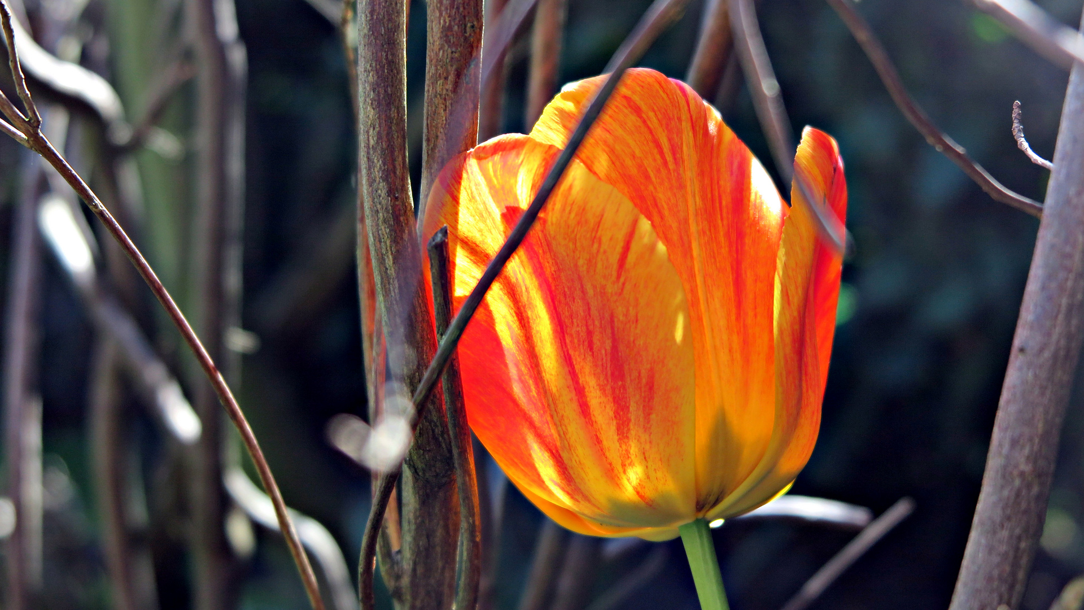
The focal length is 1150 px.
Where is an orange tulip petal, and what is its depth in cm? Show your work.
Position in the image: (700, 249)
Edges: (638, 69), (762, 457)
Size in pixels = √((762 − 638)² + (457 − 69)²) = 407 px
Physical size ≈ 5.7 cm
Distance from the camera = focal length × physical size / size in pixels = 1150 × 5.7 / 407 = 16.1 cm
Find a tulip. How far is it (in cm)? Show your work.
Position in the image: (644, 312)
Edges: (600, 77), (674, 533)
Size in pixels = √((674 − 600)² + (533 − 77)²) = 462 px
Physical size ≈ 6.5 cm
Distance from the camera = focal length × physical size / size in pixels = 1150 × 6.5 / 462 = 16.2 cm
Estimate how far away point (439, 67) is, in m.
0.154
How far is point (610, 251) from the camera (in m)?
0.153
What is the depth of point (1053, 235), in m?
0.145
